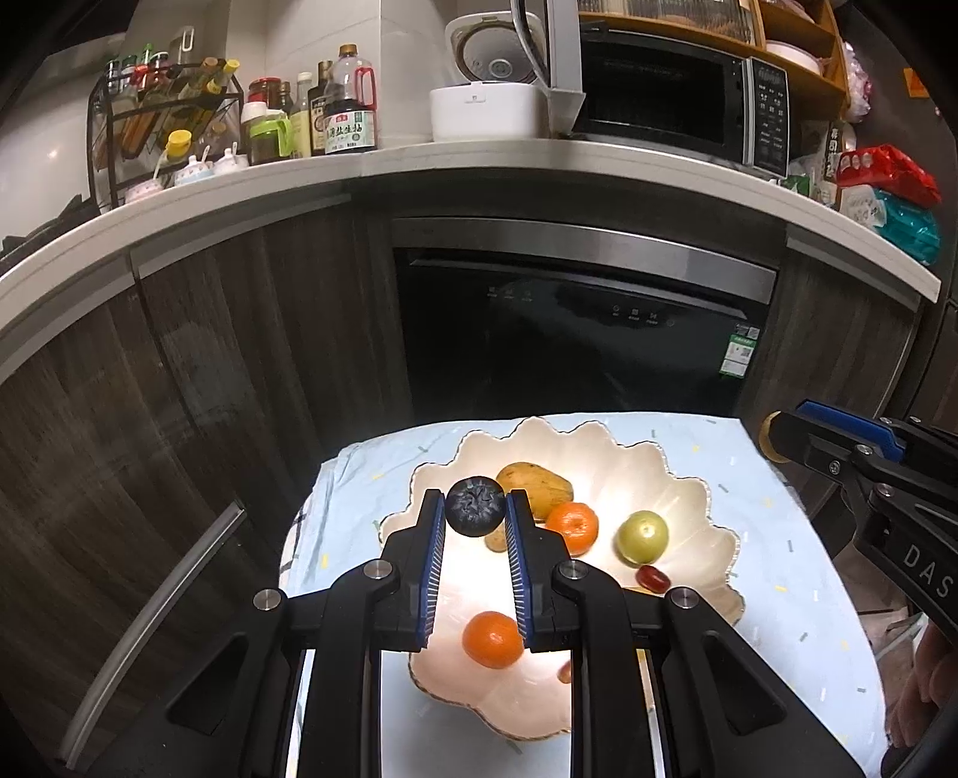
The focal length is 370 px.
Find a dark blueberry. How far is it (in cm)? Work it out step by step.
Location: (476, 505)
Opposite edges: (475, 476), (475, 537)
Span in pixels = 537 - 476 = 61 px
Real span: about 2.1 cm
Depth = focal length * real span / span in pixels = 370 * 2.1 / 61 = 12.7 cm
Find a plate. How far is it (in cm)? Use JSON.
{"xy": [701, 508], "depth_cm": 26.9}
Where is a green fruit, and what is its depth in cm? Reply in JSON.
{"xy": [642, 536], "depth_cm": 26.8}
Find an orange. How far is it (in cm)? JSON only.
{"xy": [492, 640], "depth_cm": 20.7}
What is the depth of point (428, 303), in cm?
59.2
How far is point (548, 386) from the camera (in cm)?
60.4
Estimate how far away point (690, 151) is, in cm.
44.7
